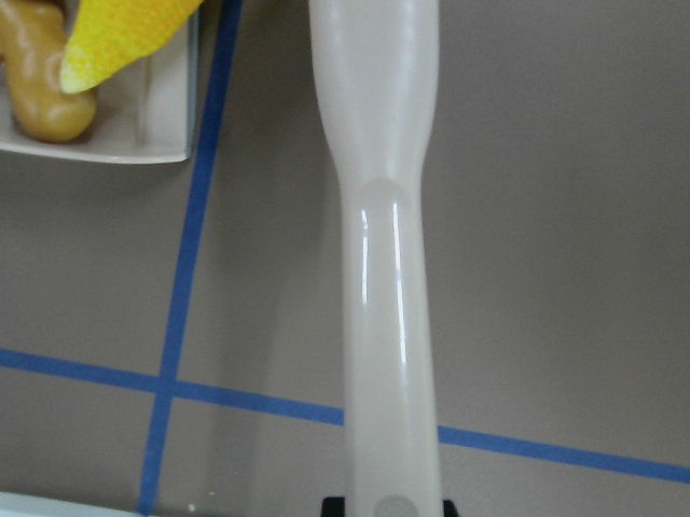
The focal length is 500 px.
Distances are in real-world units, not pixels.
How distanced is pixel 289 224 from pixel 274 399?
0.331 ft

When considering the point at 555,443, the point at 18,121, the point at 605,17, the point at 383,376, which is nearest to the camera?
the point at 383,376

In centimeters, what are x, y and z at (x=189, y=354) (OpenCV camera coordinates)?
(-8.8, 5.5, 28.1)

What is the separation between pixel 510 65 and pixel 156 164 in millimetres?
195

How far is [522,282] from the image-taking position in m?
0.282

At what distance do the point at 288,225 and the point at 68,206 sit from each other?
0.118 metres

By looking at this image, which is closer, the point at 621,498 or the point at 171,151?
the point at 171,151

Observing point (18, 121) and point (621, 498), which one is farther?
point (621, 498)

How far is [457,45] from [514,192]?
8.4cm

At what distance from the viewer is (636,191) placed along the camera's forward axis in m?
0.276

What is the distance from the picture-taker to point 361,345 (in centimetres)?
13.5

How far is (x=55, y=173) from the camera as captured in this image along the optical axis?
26.4cm

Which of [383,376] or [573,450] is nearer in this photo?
[383,376]

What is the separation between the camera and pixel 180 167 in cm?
26.4

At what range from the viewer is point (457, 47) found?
261 millimetres

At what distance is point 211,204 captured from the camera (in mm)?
268

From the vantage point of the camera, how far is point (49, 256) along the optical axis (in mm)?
270

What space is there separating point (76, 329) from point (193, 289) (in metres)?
0.069

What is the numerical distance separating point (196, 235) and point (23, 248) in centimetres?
9.4

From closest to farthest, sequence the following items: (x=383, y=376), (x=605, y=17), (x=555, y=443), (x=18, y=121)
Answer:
(x=383, y=376) → (x=18, y=121) → (x=605, y=17) → (x=555, y=443)

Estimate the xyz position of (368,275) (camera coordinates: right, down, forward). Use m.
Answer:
(0.006, 0.005, 0.138)

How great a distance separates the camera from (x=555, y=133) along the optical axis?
27.0 centimetres

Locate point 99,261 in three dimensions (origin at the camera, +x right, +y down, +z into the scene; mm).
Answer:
(-134, 2, 271)
